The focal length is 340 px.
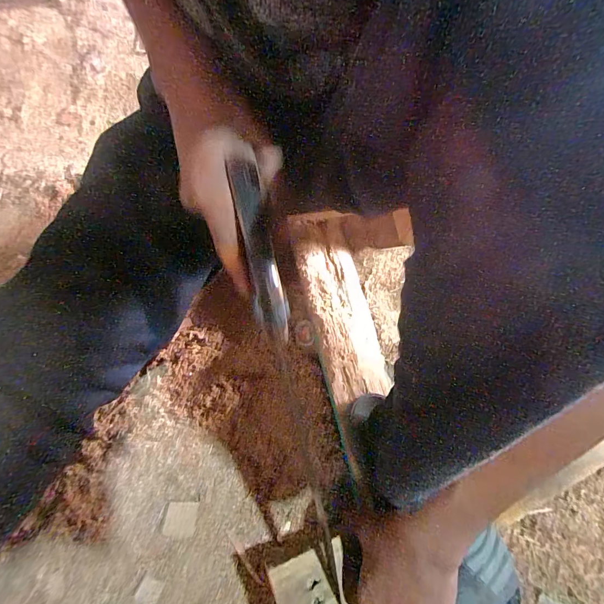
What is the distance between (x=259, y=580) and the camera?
406 mm

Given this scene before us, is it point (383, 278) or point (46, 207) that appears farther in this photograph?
point (46, 207)

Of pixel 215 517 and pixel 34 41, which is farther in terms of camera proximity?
pixel 34 41

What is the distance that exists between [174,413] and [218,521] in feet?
0.51

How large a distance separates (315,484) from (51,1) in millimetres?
1253

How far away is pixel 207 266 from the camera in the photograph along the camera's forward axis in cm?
46.7

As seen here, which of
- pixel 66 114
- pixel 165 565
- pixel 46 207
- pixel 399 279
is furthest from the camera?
pixel 66 114

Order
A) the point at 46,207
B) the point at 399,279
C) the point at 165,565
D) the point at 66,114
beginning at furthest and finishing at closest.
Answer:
the point at 66,114 > the point at 46,207 > the point at 399,279 > the point at 165,565

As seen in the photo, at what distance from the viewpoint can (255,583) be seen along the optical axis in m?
0.41

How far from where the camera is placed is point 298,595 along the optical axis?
12.25 inches

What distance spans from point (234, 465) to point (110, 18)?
1069mm

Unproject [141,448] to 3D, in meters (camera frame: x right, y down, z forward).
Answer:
(-0.223, 0.205, 0.470)

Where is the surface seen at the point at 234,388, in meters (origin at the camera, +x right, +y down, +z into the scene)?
(-0.102, 0.130, 0.508)

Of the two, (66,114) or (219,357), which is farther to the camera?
(66,114)

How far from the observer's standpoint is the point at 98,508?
442mm

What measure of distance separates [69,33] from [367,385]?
3.572 feet

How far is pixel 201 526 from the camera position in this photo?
435 millimetres

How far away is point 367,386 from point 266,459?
0.570 ft

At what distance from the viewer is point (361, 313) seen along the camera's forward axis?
518 mm

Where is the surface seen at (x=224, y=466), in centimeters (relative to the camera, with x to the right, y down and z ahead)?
(-10.7, 22.9, 46.8)

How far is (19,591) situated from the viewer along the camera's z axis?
1.314ft

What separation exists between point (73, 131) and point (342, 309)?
71.2cm

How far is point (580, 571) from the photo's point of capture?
411mm
